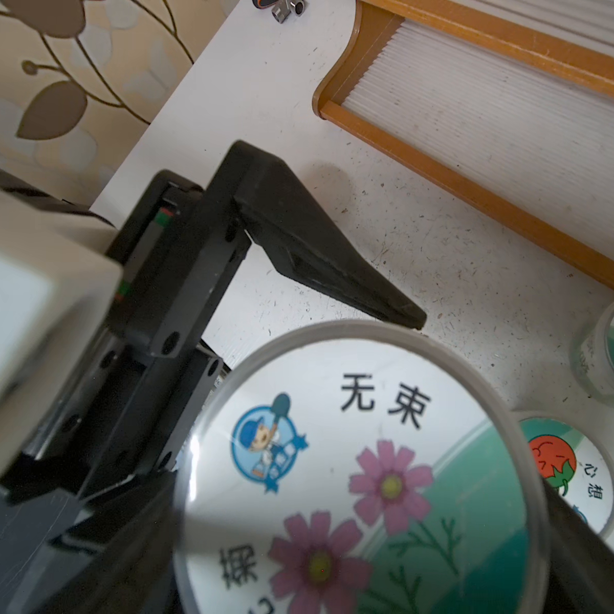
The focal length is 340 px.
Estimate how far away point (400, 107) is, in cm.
43.8
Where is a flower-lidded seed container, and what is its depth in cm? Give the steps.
Position in the image: (359, 482)
Edges: (179, 467), (535, 467)
Size in the image = 535 - 179 = 356 px
Physical size ≈ 8.0 cm
Depth = focal length × physical size / size in the image = 340 × 8.0 / 356 = 7.6 cm
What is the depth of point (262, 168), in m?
0.11
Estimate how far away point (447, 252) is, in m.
0.38
